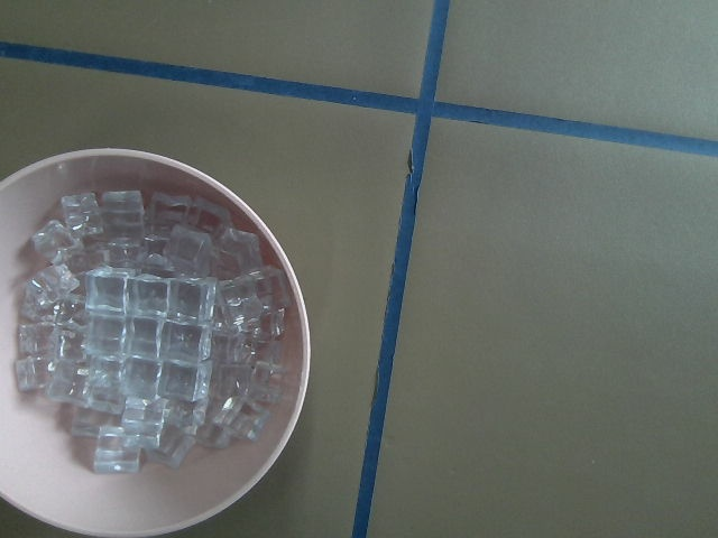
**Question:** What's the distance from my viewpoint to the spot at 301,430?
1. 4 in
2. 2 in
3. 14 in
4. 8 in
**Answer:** 3

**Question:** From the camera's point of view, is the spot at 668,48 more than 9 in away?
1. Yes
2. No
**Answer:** 1

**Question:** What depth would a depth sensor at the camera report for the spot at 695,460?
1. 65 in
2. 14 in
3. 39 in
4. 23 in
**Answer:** 2

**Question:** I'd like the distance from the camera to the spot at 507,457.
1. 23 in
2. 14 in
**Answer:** 2

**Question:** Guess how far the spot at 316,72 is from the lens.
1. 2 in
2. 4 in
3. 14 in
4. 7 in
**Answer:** 3

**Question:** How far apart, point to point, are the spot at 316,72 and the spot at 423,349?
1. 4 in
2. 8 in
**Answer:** 2

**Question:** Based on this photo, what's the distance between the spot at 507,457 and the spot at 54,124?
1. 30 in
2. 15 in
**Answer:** 2

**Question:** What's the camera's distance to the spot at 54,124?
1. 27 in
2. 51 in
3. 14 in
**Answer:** 3

